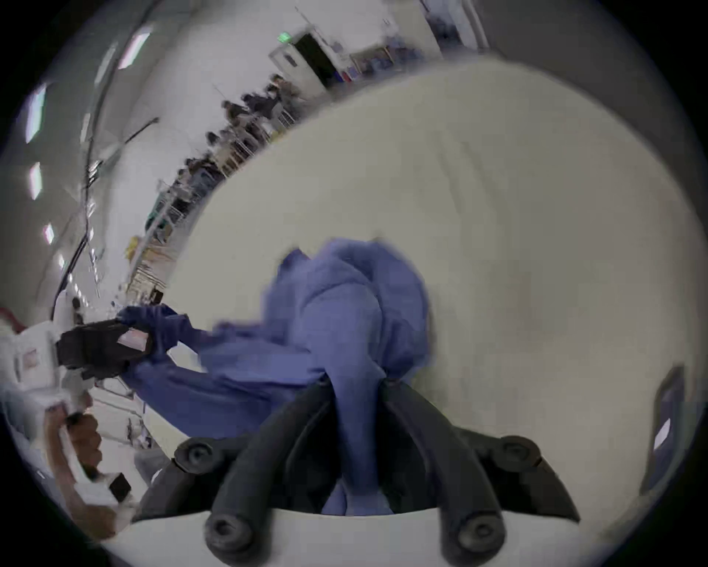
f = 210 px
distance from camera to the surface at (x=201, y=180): 179 inches
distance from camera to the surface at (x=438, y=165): 12 inches
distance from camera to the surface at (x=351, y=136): 19 inches
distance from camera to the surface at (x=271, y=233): 17 inches
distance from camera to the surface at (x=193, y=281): 24 inches
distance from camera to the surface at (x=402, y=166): 13 inches
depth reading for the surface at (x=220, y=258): 21 inches
